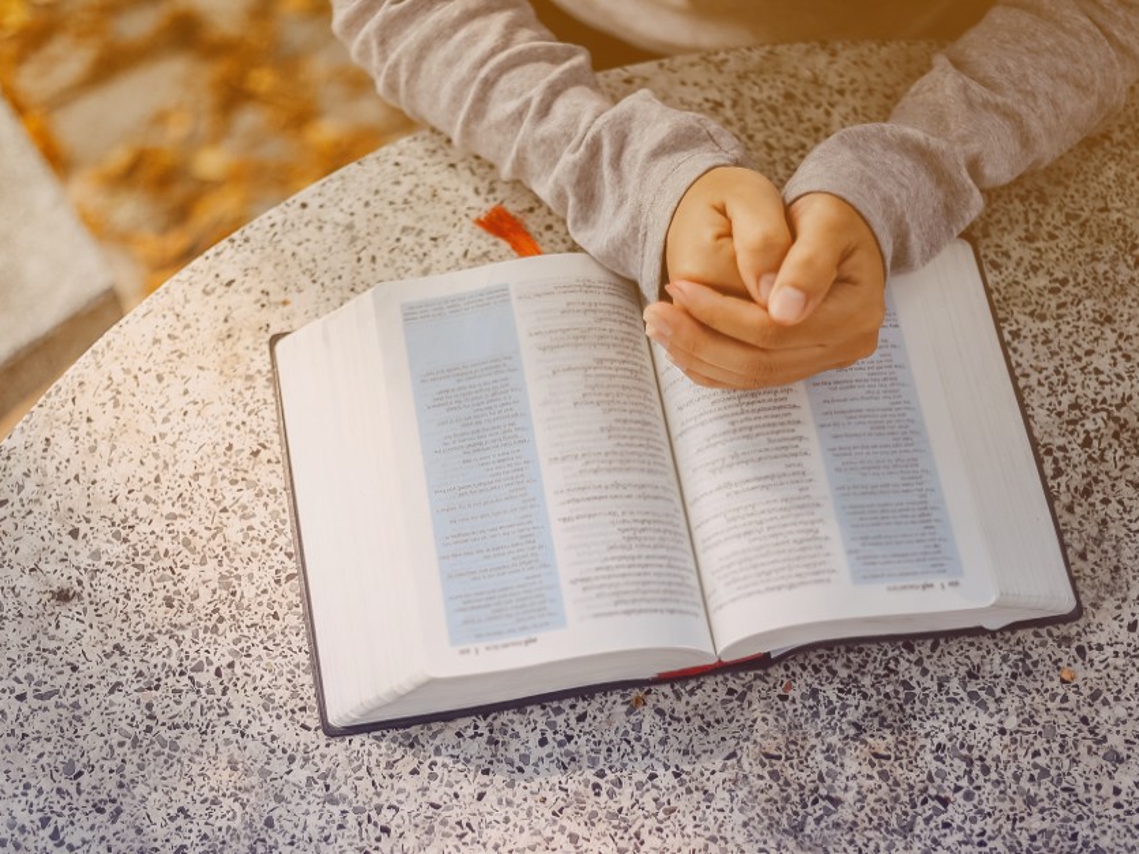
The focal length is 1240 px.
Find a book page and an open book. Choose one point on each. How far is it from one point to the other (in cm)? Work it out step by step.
Book page: at (536, 470), depth ≈ 50.4 cm
Open book: at (641, 489), depth ≈ 50.0 cm
Gap across the image ≈ 4.3 cm
Depth gap = 50.4 - 50.0 = 0.4 cm
Total distance = √(gap across the image² + depth gap²) = √(4.3² + 0.4²) = 4.3 cm
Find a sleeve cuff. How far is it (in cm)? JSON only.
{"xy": [894, 188], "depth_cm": 52.3}
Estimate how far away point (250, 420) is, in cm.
55.2
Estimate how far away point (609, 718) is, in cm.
50.8
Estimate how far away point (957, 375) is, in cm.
53.1
